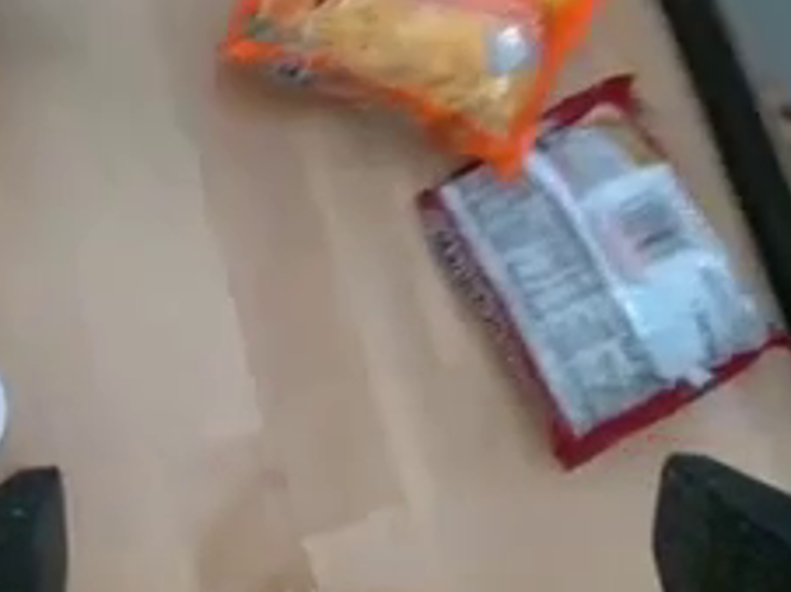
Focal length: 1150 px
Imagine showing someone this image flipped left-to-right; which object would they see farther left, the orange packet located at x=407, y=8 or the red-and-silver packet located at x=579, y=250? the red-and-silver packet
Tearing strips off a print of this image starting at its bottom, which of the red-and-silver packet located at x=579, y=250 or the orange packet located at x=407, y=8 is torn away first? the red-and-silver packet
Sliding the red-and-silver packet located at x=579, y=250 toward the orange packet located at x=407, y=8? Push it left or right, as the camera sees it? left
